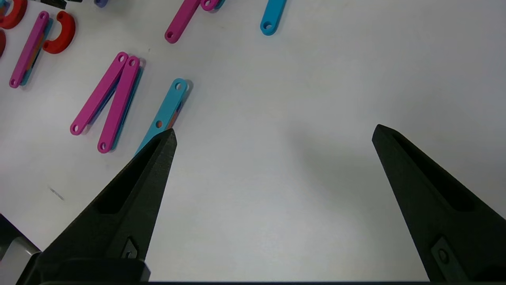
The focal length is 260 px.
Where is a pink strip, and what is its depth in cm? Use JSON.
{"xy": [131, 70], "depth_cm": 32.6}
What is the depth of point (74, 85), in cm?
37.0
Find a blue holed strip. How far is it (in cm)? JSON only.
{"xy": [50, 23], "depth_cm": 40.8}
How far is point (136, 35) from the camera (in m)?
0.349
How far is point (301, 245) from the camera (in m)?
0.242
